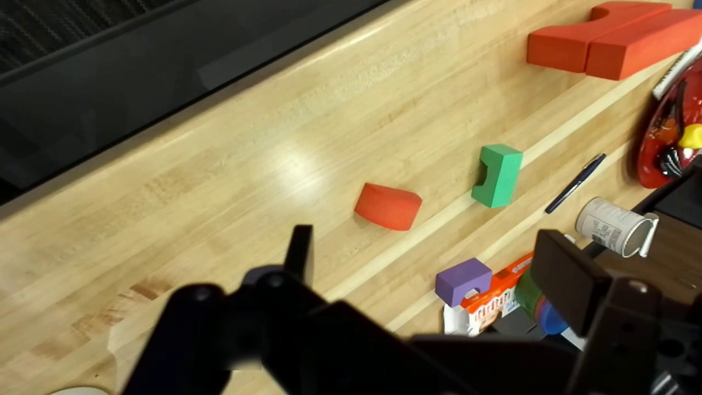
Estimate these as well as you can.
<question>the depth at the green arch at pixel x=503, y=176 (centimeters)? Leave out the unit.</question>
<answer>51.1</answer>
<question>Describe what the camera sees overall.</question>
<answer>A light wooden surface holds several colored toy blocks, with a pen, a can and other clutter toward the right side. Dark gripper parts reach in from the bottom, and a dark panel crosses the upper left corner.</answer>
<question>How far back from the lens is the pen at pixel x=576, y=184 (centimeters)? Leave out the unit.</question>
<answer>67.7</answer>
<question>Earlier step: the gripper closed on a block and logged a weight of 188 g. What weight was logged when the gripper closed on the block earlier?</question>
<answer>188 g</answer>
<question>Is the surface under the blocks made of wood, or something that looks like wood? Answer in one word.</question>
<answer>Yes</answer>
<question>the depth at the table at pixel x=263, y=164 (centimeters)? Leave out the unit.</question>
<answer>37.9</answer>
